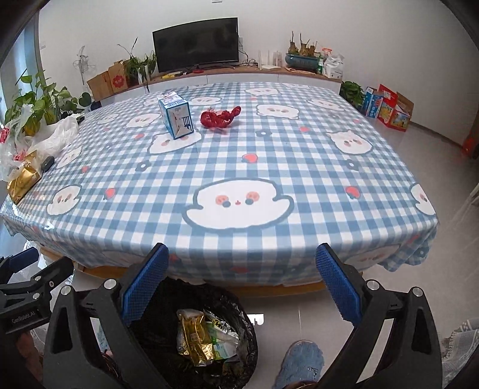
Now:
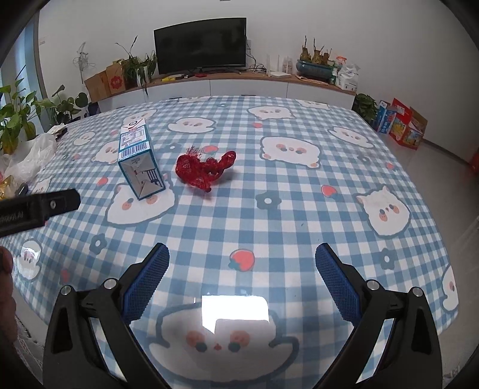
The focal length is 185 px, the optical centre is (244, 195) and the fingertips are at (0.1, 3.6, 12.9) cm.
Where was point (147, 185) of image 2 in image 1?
[181, 129]
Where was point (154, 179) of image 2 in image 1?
[187, 124]
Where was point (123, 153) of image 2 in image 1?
[168, 105]
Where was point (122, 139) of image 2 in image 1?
[163, 101]
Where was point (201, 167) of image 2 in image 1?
[218, 117]
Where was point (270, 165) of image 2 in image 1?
[263, 118]
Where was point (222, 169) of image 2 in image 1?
[232, 117]
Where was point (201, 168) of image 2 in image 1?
[217, 118]
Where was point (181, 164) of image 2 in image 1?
[204, 117]
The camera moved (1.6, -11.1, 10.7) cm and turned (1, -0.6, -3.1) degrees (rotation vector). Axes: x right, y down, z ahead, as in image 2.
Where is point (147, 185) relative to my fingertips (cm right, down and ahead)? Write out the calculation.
Match in image 1: (181, 129)
Lens distortion: too large to triangulate
Estimated depth: about 20.8 cm
Right of the camera: about -12.0 cm
Down from the camera: about -1.1 cm
From the fingertips = (right, down, depth) - fingertips = (-12.0, -1.1, 20.8) - (0.1, 3.6, 12.9) = (-12.1, -4.7, 7.9) cm
Between the fingers? no
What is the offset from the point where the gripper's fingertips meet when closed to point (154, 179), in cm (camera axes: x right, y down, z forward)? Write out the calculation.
Match in image 1: (187, 124)
Lens distortion: too large to triangulate
Estimated depth: about 20.7 cm
Right of the camera: about -11.0 cm
Down from the camera: about -2.0 cm
From the fingertips = (right, down, depth) - fingertips = (-11.0, -2.0, 20.7) - (0.1, 3.6, 12.9) = (-11.1, -5.6, 7.8) cm
Between the fingers? no
